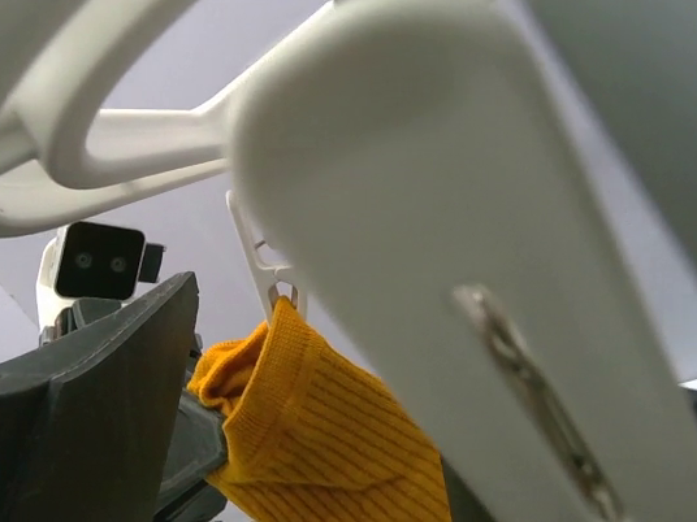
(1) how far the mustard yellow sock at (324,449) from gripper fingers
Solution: ~4.8 centimeters
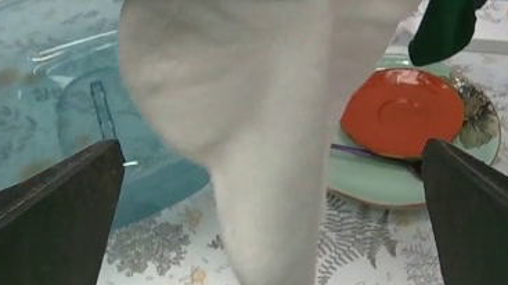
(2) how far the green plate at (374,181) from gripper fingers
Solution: ~34.9 centimeters
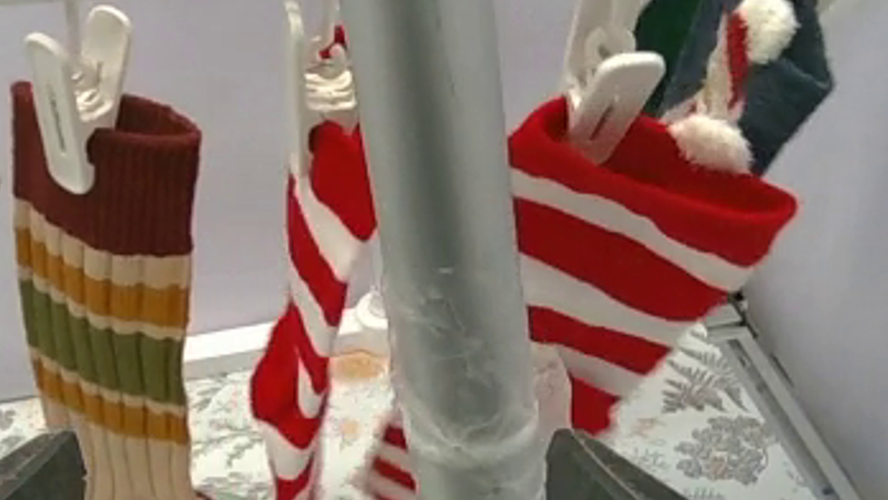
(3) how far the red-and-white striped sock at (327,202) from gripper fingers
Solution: ~13.9 centimeters
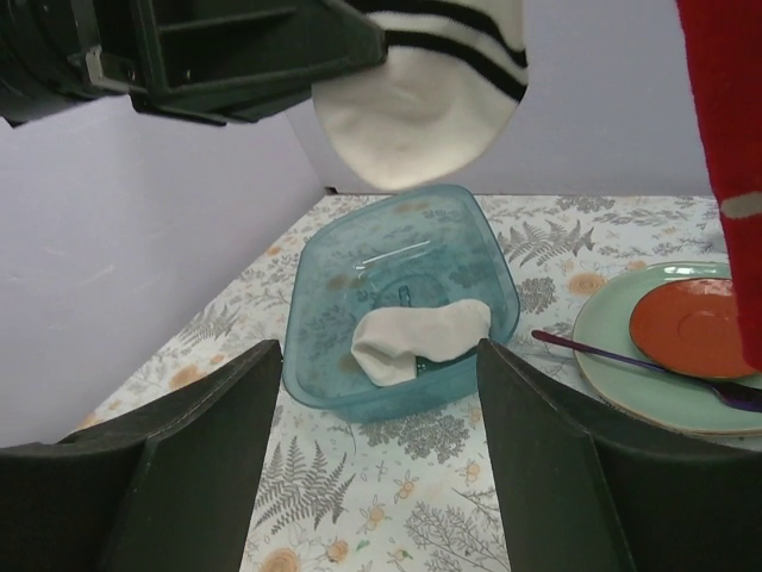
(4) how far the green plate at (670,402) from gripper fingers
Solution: ~33.7 centimeters
